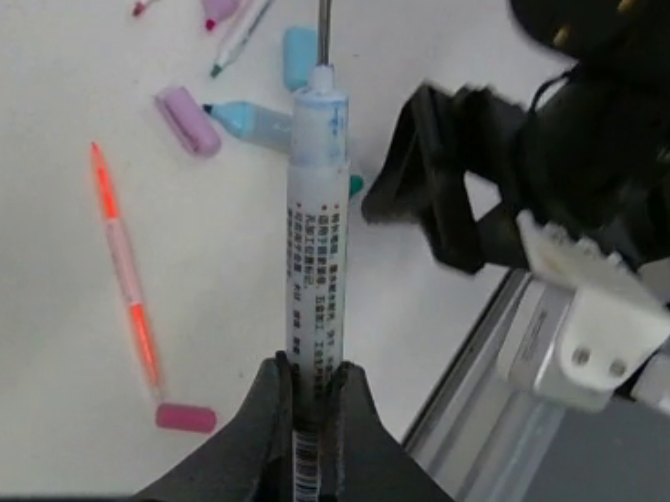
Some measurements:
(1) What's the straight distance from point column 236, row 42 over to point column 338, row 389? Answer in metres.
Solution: 0.37 metres.
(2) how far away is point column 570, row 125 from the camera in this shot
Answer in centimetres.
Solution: 28 centimetres.
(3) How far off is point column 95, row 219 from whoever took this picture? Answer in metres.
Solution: 0.39 metres.
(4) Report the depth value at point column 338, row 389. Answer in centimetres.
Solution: 13 centimetres.
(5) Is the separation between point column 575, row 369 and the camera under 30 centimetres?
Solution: Yes.
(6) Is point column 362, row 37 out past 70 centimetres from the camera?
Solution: No.
